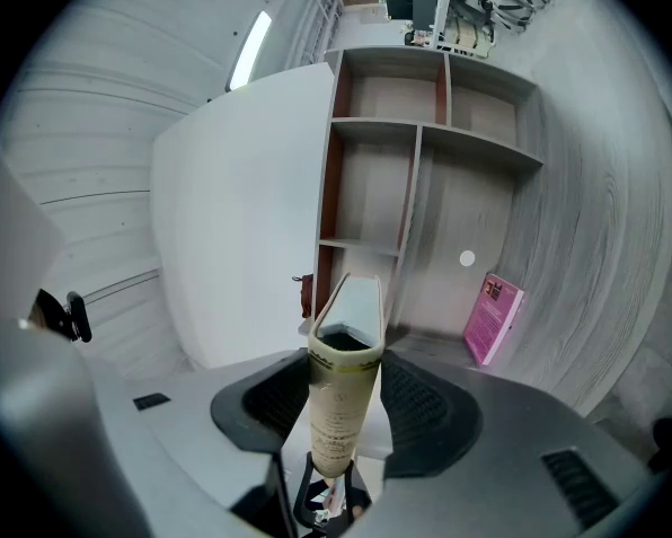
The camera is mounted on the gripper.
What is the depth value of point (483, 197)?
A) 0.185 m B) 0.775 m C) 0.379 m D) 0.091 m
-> C
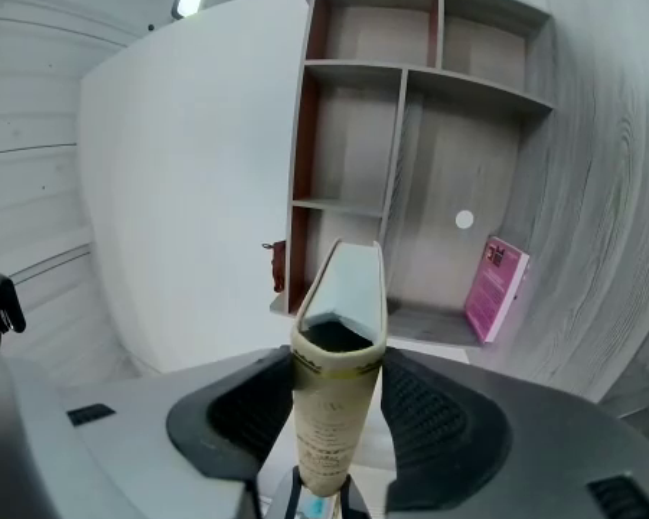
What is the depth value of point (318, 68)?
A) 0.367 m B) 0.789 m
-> A
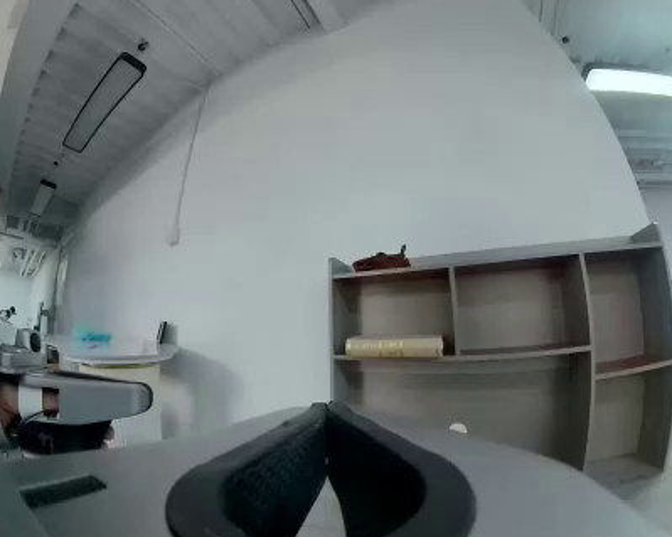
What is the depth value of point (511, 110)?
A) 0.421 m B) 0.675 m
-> B
